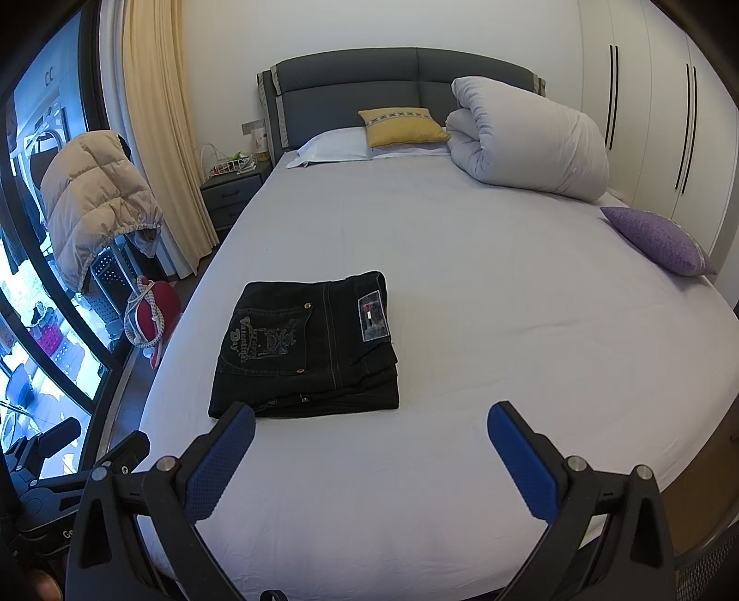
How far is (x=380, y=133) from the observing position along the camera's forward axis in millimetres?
1135

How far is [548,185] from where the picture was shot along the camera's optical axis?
0.780 metres

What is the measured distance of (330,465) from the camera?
0.274 m

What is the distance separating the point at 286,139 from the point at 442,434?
70.36 inches

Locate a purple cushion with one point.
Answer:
(658,238)

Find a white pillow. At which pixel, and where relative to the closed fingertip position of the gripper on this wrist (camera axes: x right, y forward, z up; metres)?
(335, 146), offset (-0.174, 1.072, 0.887)

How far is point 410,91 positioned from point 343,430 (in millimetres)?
1835

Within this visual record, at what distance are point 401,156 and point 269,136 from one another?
0.905 m

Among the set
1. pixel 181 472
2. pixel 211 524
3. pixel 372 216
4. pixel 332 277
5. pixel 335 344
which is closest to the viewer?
pixel 181 472

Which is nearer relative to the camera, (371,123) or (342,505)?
(342,505)

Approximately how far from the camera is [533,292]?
1.471 feet

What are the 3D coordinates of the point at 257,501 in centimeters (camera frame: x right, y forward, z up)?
(-12.1, 24.3, -19.2)

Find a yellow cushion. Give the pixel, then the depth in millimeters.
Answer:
(402, 126), 1124 millimeters

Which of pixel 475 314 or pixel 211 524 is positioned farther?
pixel 475 314

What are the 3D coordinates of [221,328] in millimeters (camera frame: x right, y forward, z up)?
(-254, 437, -14)

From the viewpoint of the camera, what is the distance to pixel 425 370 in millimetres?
357

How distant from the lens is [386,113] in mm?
1168

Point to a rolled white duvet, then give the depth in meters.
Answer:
(531, 139), 0.668 meters

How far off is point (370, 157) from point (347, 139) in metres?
0.183

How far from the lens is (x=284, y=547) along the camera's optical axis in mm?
207

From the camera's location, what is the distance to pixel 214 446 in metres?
0.079
